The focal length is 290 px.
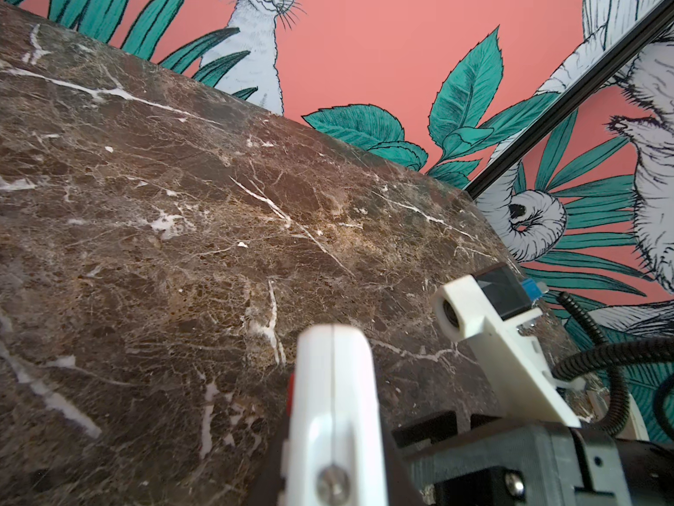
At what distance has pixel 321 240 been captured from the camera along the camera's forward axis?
0.337 metres

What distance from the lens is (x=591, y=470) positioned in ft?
0.377

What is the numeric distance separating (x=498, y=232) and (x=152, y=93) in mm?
798

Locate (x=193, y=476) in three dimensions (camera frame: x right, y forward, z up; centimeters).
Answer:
(-7.9, 16.2, -11.4)

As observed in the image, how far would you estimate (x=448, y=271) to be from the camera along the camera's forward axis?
46.8 cm

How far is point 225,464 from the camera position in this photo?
0.173m

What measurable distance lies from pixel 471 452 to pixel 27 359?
219 mm

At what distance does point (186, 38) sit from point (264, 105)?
13.4 cm

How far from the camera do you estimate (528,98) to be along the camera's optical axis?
0.660 meters

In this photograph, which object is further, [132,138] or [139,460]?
[132,138]

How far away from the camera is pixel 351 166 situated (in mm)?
489

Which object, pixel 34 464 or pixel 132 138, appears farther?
pixel 132 138

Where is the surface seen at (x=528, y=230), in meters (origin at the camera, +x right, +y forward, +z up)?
(0.469, 0.733, 0.054)

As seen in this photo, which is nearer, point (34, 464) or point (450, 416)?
point (34, 464)

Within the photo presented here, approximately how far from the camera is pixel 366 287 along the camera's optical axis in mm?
334

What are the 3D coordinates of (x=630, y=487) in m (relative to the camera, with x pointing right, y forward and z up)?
(0.128, 0.135, -0.096)

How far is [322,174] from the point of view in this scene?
1.394ft

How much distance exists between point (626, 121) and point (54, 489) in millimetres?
931

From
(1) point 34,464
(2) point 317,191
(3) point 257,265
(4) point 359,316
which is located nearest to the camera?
(1) point 34,464

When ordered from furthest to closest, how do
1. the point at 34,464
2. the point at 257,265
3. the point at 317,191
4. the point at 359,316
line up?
the point at 317,191, the point at 359,316, the point at 257,265, the point at 34,464

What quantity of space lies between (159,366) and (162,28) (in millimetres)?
394

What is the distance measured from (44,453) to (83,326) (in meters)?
0.060

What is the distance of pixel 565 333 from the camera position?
58.3 centimetres
